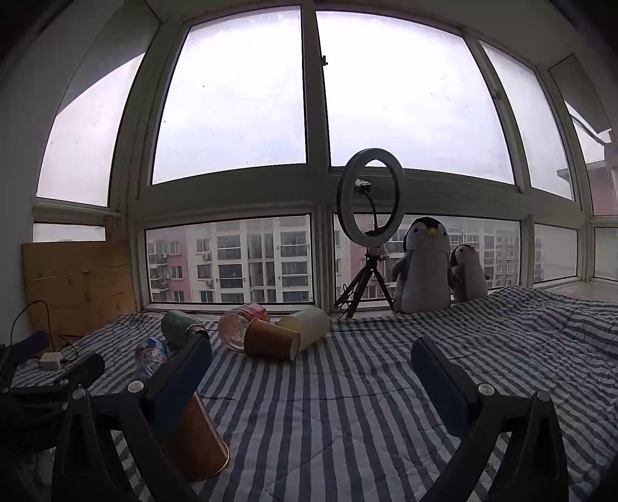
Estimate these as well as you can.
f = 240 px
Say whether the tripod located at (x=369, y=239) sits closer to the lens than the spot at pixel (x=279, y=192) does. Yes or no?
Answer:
yes
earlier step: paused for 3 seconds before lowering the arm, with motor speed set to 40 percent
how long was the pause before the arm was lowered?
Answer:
3 seconds
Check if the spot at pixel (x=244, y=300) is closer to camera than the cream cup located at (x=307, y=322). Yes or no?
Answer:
no
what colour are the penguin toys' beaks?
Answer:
yellow-orange
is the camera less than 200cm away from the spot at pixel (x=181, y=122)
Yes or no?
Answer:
yes
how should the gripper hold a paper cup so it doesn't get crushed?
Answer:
gently, with a light squeeze
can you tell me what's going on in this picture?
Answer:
robot arms are over a striped cloth with several cups lying on it, with a ring light and two penguin plushies by the windows behind.
